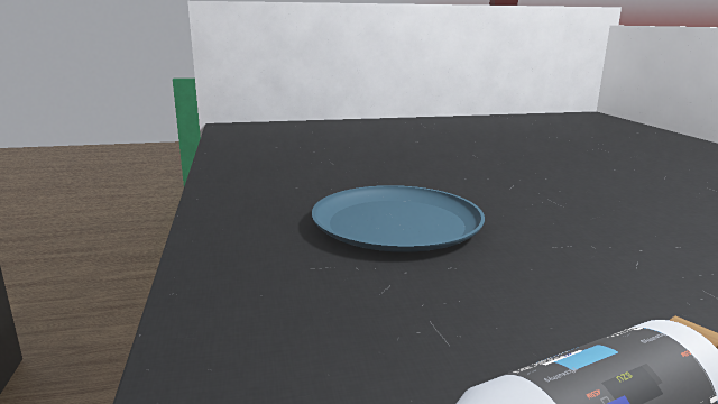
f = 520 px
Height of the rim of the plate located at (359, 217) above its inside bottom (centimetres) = 1.1
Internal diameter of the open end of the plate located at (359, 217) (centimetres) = 15.5
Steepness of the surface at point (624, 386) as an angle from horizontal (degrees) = 26
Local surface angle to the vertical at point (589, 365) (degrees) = 88
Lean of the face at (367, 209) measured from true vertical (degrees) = 90
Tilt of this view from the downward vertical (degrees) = 71
